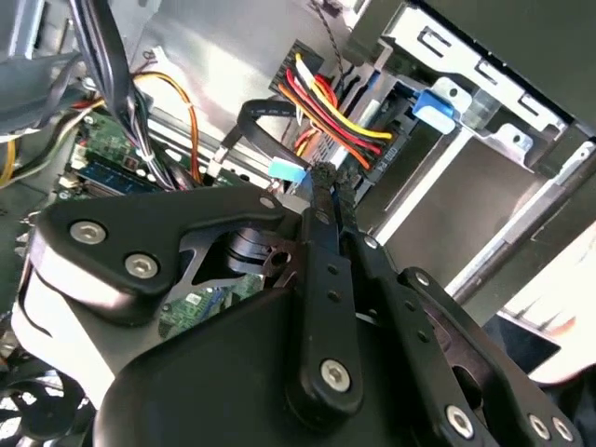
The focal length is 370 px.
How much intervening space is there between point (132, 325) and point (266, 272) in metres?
0.047

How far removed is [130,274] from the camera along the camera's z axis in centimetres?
6.8

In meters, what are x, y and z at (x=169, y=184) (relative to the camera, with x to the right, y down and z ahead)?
(-0.086, -0.025, 0.251)

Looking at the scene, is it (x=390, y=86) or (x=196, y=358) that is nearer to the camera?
(x=196, y=358)

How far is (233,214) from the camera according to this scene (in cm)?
9.9

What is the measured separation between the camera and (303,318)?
0.243ft

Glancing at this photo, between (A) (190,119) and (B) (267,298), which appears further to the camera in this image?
(A) (190,119)

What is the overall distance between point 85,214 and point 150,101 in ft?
0.795

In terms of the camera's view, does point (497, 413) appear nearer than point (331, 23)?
Yes

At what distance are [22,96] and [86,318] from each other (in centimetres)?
18.3

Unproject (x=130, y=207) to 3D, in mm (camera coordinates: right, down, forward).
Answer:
(-37, -3, 83)

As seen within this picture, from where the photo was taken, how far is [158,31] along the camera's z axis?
0.268 m

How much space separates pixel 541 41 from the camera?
0.122 m

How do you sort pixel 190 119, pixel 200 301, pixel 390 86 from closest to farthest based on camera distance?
1. pixel 390 86
2. pixel 190 119
3. pixel 200 301

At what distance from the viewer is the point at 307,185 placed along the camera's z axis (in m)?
0.144

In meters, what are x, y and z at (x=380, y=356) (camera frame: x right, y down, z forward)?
(0.019, 0.030, 0.082)

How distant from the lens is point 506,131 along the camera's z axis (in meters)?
0.151

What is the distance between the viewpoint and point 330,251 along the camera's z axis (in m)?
0.100

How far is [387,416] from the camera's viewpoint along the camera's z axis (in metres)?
0.069

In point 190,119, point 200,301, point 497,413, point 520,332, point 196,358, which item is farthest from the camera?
point 520,332

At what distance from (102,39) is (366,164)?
0.411 feet

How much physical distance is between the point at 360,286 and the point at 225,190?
48 millimetres

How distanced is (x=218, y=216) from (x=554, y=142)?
13.5 cm
